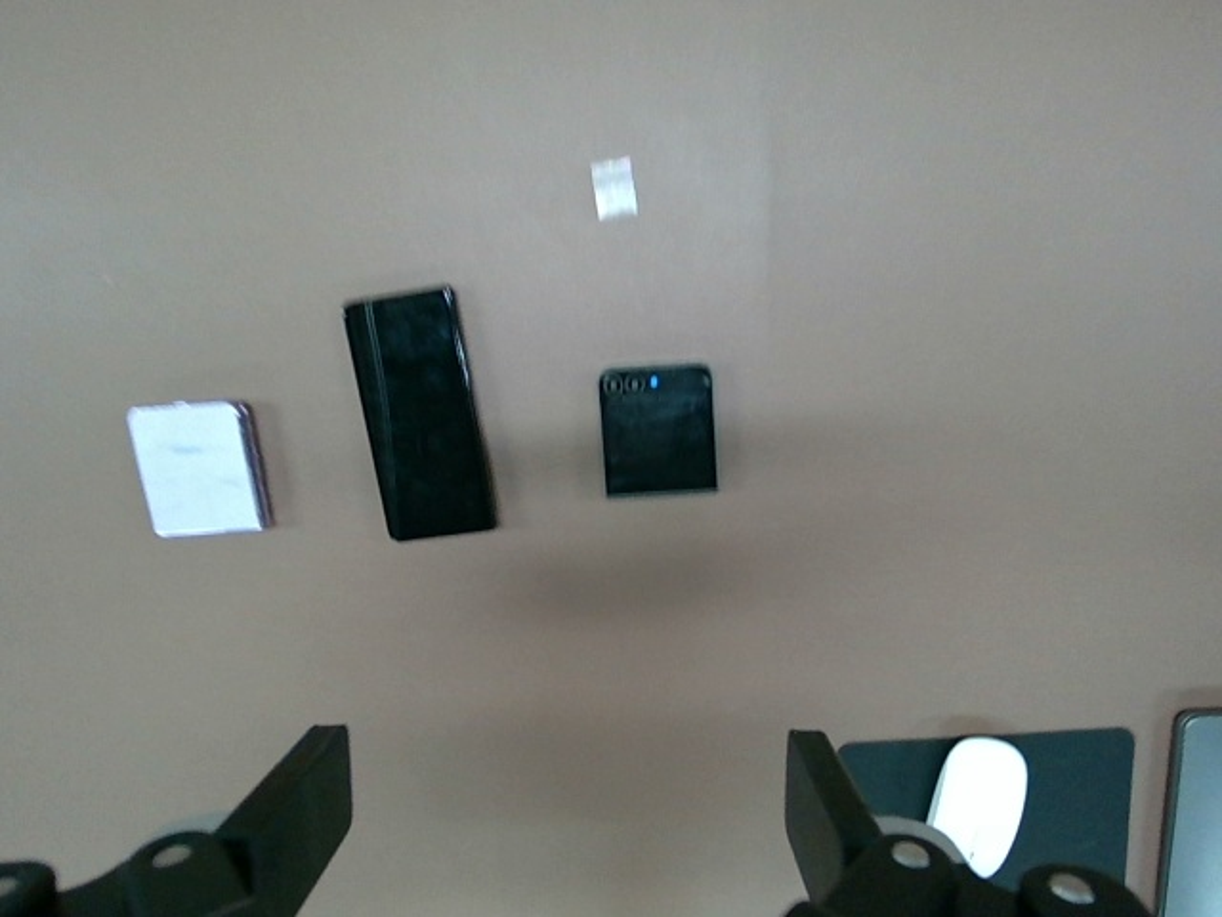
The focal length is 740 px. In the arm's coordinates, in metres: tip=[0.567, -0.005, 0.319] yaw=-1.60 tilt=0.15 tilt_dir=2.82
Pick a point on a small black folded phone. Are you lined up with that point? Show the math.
Small black folded phone: pixel (657, 426)
Spot straight below the gripper: (621, 451)
Error right in the picture ≈ 0.024 m
Error up in the picture ≈ 0.016 m
Picture right, in the arm's axes = (cos(yaw), sin(yaw)) = (cos(-1.60), sin(-1.60)) = (-0.029, -1.000)
Picture up, in the arm's axes = (-sin(yaw), cos(yaw)) = (1.000, -0.029)
Move = error right × picture right + error up × picture up = 0.024 × (-0.029, -1.000) + 0.016 × (1.000, -0.029) = (0.015, -0.024) m
New position = tip + move = (0.567, -0.005) + (0.015, -0.024) = (0.582, -0.029) m
Distance to move = √(0.015² + (-0.024)²) = 0.028 m
Lined up (within 0.02 m)? 0.028 ≥ 0.02, so no
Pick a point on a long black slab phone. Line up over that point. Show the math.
Long black slab phone: pixel (419, 411)
Spot straight below the gripper: (621, 451)
Error right in the picture ≈ -0.129 m
Error up in the picture ≈ 0.027 m
Picture right, in the arm's axes = (cos(yaw), sin(yaw)) = (cos(-1.60), sin(-1.60)) = (-0.029, -1.000)
Picture up, in the arm's axes = (-sin(yaw), cos(yaw)) = (1.000, -0.029)
Move = error right × picture right + error up × picture up = -0.129 × (-0.029, -1.000) + 0.027 × (1.000, -0.029) = (0.031, 0.128) m
New position = tip + move = (0.567, -0.005) + (0.031, 0.128) = (0.598, 0.123) m
Distance to move = √(0.031² + 0.128²) = 0.132 m
Lined up already (within 0.02 m)? 0.132 ≥ 0.02, so no
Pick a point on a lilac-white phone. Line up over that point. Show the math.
Lilac-white phone: pixel (193, 467)
Spot straight below the gripper: (621, 451)
Error right in the picture ≈ -0.279 m
Error up in the picture ≈ -0.006 m
Picture right, in the arm's axes = (cos(yaw), sin(yaw)) = (cos(-1.60), sin(-1.60)) = (-0.029, -1.000)
Picture up, in the arm's axes = (-sin(yaw), cos(yaw)) = (1.000, -0.029)
Move = error right × picture right + error up × picture up = -0.279 × (-0.029, -1.000) + (-0.006) × (1.000, -0.029) = (0.002, 0.279) m
New position = tip + move = (0.567, -0.005) + (0.002, 0.279) = (0.569, 0.274) m
Distance to move = √(0.002² + 0.279²) = 0.279 m
Lined up already (within 0.02 m)? 0.279 ≥ 0.02, so no
